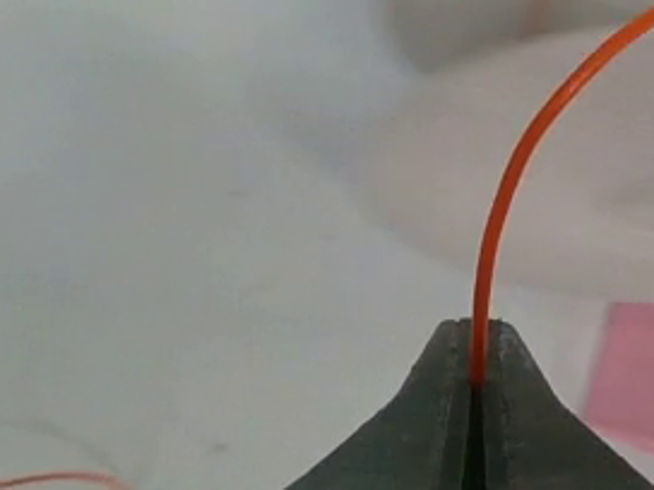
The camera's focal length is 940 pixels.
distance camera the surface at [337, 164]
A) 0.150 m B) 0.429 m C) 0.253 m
B)
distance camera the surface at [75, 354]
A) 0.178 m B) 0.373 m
B)
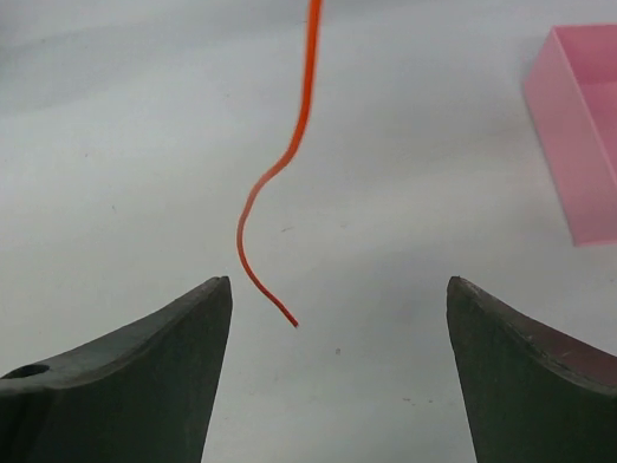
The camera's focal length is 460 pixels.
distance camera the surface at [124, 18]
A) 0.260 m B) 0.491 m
B)
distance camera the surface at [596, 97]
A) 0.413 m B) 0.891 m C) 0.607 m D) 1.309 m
A)
